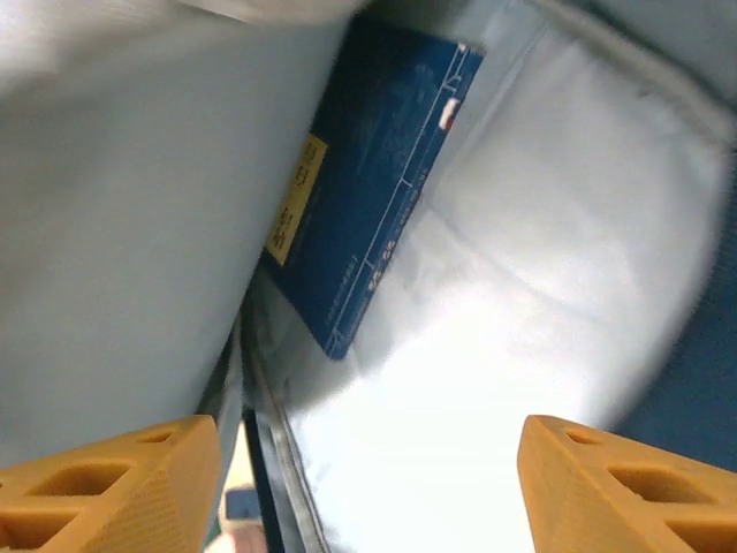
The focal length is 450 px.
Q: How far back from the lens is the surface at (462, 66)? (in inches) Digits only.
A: 7
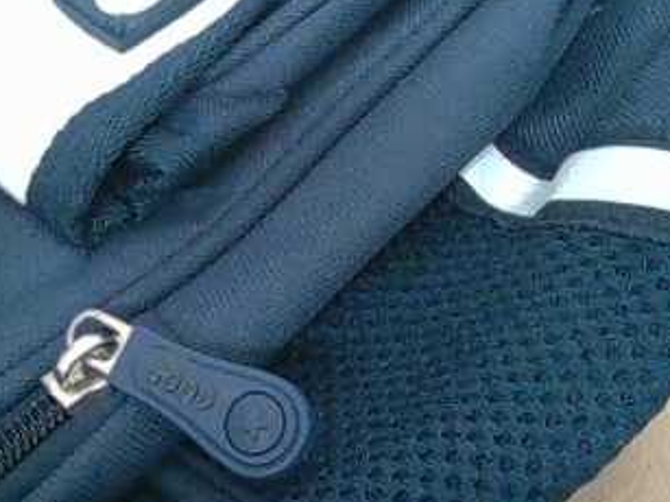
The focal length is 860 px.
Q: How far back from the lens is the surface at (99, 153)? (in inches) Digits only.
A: 5
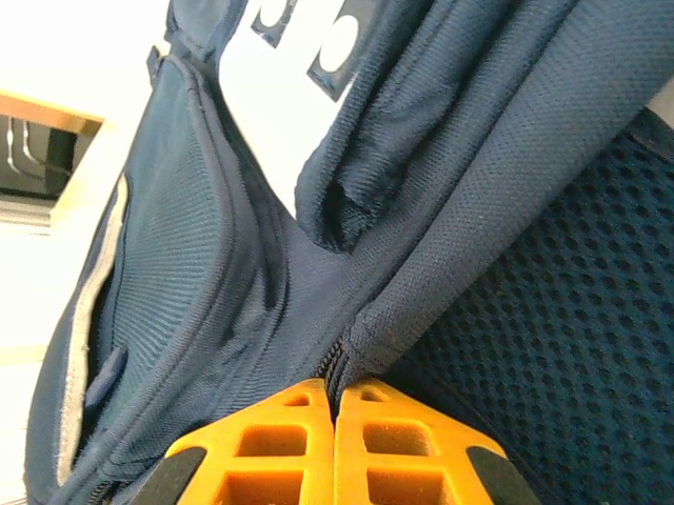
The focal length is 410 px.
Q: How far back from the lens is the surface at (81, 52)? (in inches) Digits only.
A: 19
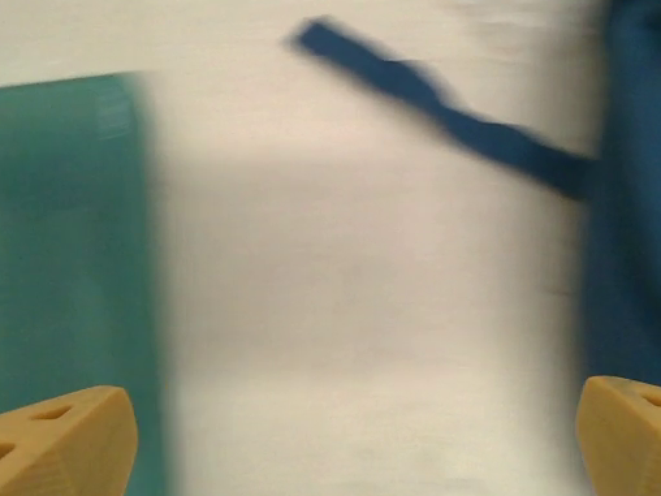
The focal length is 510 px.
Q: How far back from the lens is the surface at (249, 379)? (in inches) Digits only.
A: 8
